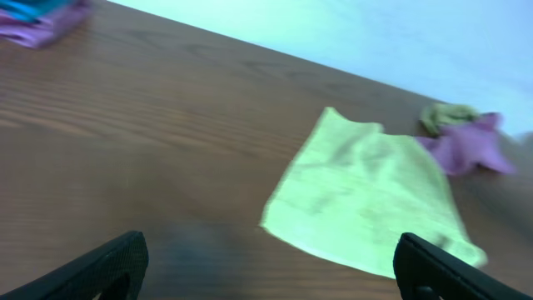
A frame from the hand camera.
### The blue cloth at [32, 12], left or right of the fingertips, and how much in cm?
left: 27.8 centimeters

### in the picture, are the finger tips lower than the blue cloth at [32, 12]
yes

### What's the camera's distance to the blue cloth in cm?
around 31.6 centimeters

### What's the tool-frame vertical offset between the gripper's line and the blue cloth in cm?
up: 7.9 centimeters

